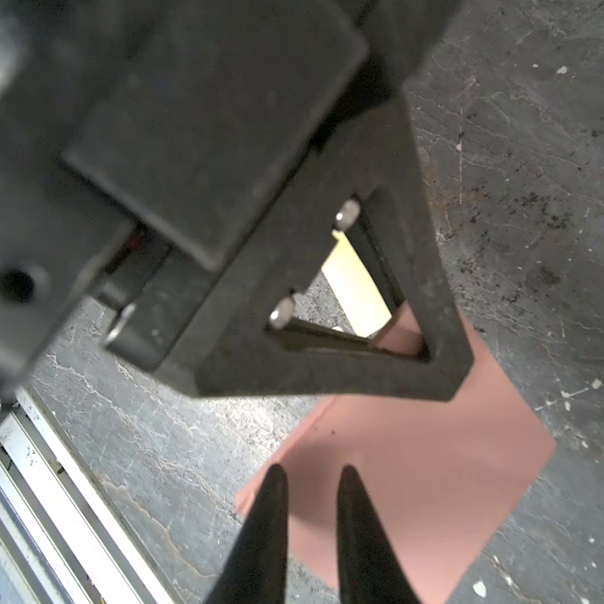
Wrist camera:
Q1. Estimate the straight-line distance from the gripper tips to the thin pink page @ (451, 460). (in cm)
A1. 4.3cm

